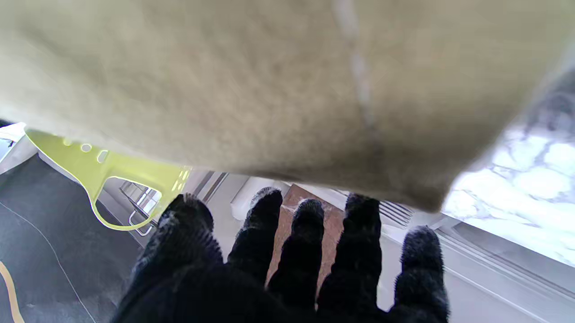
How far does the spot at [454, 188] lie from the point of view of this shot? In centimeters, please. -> Around 25.7 centimeters.
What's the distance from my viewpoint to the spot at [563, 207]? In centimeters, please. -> 18.8 centimeters, roughly.
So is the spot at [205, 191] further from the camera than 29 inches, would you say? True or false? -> False.
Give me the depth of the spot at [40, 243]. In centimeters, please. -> Roughly 65.4 centimeters.
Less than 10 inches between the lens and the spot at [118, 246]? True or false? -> False.
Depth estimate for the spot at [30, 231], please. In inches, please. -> Maybe 26.3 inches.
